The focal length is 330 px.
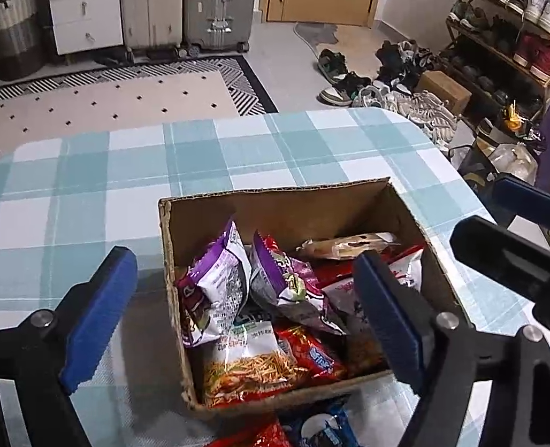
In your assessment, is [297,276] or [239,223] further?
[239,223]

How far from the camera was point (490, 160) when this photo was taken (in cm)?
91.7

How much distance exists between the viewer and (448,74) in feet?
4.697

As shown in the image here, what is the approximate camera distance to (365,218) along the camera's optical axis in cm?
31.2

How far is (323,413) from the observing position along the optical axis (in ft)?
0.722

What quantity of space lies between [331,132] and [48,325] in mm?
461

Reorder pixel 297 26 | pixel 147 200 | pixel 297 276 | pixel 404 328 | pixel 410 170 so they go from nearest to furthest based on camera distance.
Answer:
pixel 404 328, pixel 297 276, pixel 147 200, pixel 410 170, pixel 297 26

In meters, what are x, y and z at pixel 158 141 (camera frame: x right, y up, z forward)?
(-0.156, 0.106, 0.409)

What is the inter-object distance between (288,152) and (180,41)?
128.7 centimetres

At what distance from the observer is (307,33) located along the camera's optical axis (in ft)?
5.998

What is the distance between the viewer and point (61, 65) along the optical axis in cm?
126.2

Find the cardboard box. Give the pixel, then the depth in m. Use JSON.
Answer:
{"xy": [297, 202], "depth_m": 0.265}

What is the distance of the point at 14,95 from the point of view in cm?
107.7

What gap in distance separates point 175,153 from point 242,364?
0.930 ft

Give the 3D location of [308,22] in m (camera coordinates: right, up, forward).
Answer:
(0.266, 1.381, 1.984)

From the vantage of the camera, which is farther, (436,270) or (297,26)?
(297,26)

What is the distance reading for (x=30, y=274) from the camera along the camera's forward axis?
0.875 feet

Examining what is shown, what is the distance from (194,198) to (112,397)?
18.4cm
